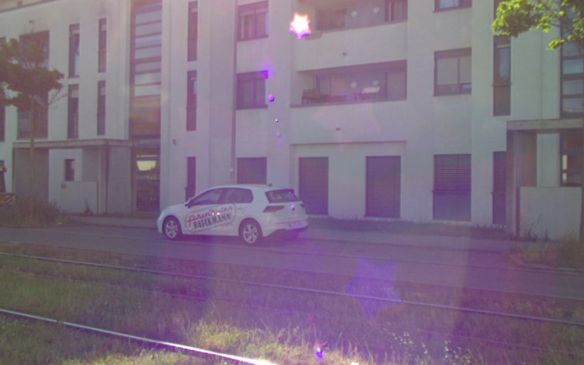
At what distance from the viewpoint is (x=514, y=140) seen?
21211 millimetres

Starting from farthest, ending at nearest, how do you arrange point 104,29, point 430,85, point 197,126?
point 104,29
point 197,126
point 430,85

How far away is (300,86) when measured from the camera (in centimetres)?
2851

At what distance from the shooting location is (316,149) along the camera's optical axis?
2757 cm

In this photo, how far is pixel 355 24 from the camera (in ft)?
92.1

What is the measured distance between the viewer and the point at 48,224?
2308 cm

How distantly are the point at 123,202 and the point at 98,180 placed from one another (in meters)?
6.42

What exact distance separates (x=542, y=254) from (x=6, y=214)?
1755 centimetres

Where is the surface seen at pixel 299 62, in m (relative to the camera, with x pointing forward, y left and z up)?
(28.08, -0.27, 4.62)

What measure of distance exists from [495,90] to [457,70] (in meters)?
2.57

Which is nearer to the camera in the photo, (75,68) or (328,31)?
(328,31)

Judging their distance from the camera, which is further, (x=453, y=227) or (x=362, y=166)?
(x=362, y=166)

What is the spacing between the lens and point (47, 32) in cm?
3442

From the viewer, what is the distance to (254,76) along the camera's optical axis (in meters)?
29.0

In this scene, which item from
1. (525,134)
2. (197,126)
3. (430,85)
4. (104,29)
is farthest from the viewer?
(104,29)

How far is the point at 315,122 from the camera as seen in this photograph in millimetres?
27119

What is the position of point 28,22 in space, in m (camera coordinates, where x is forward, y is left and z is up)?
(34.89, 13.06, 7.74)

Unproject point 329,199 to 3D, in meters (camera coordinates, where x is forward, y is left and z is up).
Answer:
(27.16, -1.44, -0.60)

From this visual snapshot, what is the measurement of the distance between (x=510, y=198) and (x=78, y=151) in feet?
66.2

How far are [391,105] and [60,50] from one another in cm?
1721

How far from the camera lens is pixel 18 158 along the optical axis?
3028 centimetres

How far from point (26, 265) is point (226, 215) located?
672 cm

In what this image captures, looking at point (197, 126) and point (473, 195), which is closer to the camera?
point (473, 195)
